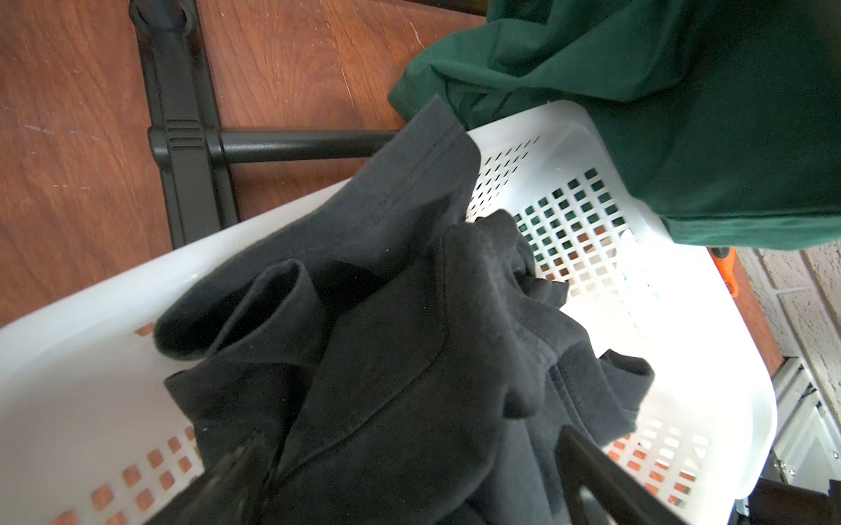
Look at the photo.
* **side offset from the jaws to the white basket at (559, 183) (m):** right by 0.120
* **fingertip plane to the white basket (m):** 0.187
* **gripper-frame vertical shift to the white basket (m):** up by 0.038
